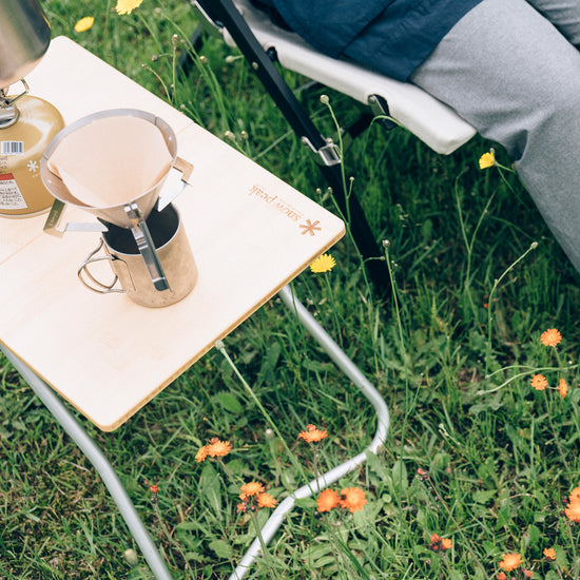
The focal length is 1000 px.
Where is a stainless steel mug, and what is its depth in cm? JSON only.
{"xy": [136, 264], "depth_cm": 82.2}
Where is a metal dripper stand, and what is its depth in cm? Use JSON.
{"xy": [114, 176], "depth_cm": 84.4}
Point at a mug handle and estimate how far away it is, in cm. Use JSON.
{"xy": [92, 278], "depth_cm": 85.4}
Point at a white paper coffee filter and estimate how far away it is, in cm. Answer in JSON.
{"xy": [111, 160], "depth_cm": 83.9}
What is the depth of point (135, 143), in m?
0.835
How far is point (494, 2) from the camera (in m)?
1.037
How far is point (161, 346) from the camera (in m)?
0.874
